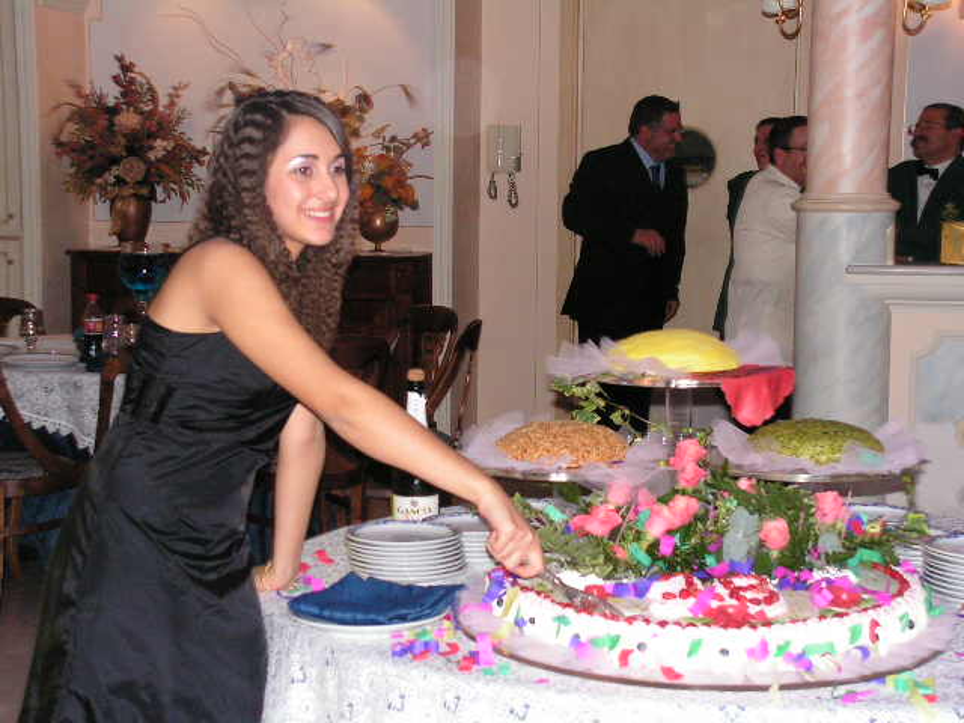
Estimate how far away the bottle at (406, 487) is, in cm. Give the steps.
Edges: (415, 367), (414, 521)
Actual span ≈ 28.2 cm
Span in pixels = sqrt((415 - 414)^2 + (521 - 367)^2) = 154 px
Focal length ≈ 1760 px
Depth = focal length * actual span / span in pixels = 1760 * 28.2 / 154 = 322.3 cm
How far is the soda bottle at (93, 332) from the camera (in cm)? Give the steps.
Edges: (93, 293), (90, 371)
Actual span ≈ 29.7 cm
Span in pixels = sqrt((93 - 90)^2 + (371 - 293)^2) = 78 px
Depth = focal length * actual span / span in pixels = 1760 * 29.7 / 78 = 670.2 cm
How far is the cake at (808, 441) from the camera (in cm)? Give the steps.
Edges: (750, 435), (884, 449)
Actual span ≈ 22.7 cm
Span in pixels = sqrt((884 - 750)^2 + (449 - 435)^2) = 135 px
Depth = focal length * actual span / span in pixels = 1760 * 22.7 / 135 = 295.9 cm
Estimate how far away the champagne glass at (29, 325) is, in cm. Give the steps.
Edges: (31, 306), (31, 350)
Actual span ≈ 16.1 cm
Span in pixels = 350 - 306 = 44 px
Depth = focal length * actual span / span in pixels = 1760 * 16.1 / 44 = 644.0 cm
